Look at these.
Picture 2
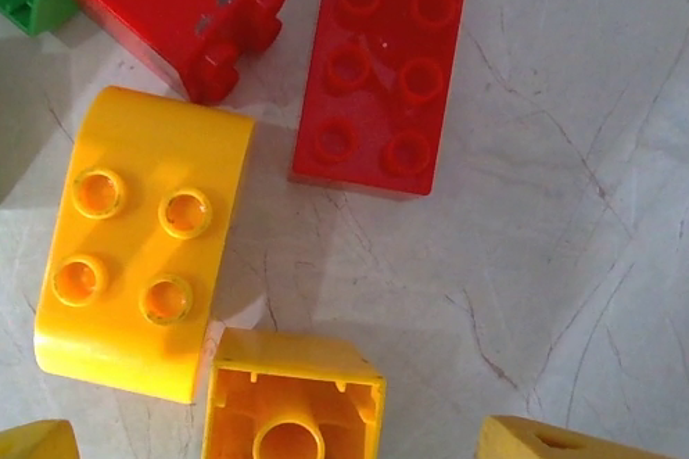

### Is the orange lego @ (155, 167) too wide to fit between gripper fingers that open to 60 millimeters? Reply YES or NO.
NO

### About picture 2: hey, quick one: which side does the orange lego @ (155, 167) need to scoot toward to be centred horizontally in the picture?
right

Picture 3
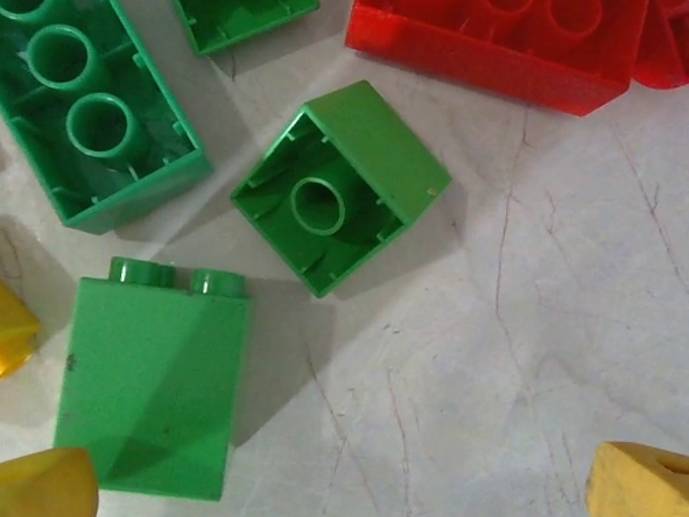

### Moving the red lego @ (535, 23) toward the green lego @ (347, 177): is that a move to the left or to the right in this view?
left

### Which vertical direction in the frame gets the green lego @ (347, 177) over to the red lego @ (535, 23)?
up

